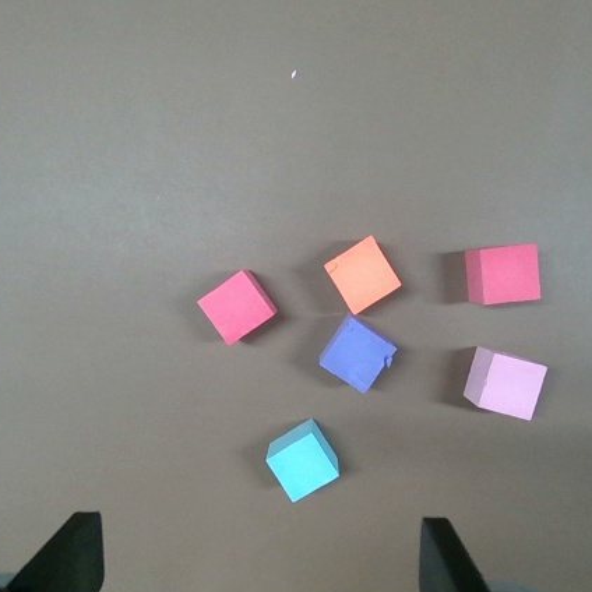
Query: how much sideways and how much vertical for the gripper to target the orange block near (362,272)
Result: 7.9 cm right and 9.8 cm up
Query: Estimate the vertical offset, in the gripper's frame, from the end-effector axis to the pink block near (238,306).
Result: 6.2 cm up
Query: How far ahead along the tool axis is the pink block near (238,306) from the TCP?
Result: 42.4 cm
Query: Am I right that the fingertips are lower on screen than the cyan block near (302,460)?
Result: yes
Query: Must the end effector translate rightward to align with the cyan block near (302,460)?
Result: yes
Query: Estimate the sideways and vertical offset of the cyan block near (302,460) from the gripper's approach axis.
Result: 1.6 cm right and 10.7 cm down
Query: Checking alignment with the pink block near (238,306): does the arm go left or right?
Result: left
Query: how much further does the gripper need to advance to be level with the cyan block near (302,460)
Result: 42.8 cm
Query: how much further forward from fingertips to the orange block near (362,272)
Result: 41.9 cm
